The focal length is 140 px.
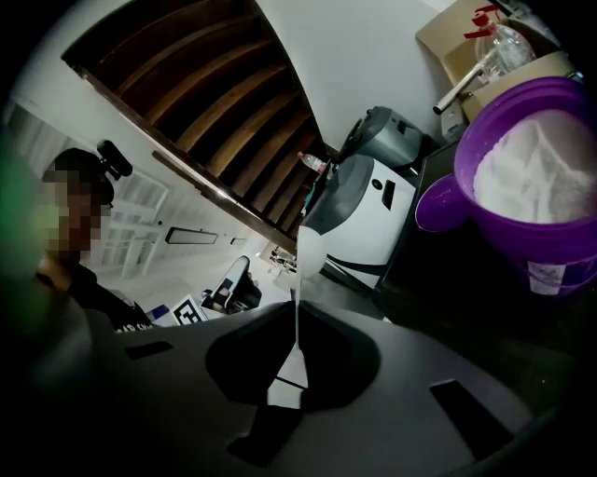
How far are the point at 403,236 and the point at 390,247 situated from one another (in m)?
0.172

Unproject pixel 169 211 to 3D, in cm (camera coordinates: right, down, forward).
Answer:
(-167.9, -29.8, 144.5)

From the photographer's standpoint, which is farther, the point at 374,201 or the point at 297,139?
the point at 297,139

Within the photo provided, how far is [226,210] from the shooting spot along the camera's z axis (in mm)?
1572

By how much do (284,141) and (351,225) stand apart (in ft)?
3.738

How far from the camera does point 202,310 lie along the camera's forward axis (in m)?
0.205

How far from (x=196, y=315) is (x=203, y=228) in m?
2.851

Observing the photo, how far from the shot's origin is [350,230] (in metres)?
0.499

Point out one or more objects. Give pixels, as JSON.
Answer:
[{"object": "tub", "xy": [535, 191]}, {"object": "scoop", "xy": [309, 247]}]

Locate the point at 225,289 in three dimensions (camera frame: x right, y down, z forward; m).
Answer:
(-0.138, 0.105, 0.239)

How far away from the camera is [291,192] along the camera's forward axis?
5.310ft

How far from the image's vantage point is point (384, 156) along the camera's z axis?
78.1 centimetres

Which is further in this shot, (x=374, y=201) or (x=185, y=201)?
(x=185, y=201)

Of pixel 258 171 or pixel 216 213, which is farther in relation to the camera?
pixel 216 213

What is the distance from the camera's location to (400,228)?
477mm

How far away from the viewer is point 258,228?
1578 millimetres

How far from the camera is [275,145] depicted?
3.839ft

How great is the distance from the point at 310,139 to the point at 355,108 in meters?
0.620
